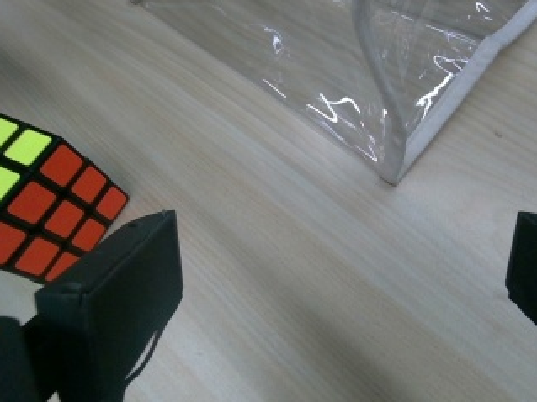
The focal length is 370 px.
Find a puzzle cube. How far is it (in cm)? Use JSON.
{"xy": [39, 204], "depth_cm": 14.9}
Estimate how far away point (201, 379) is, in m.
0.156
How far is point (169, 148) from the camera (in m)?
0.212
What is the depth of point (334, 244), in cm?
17.9
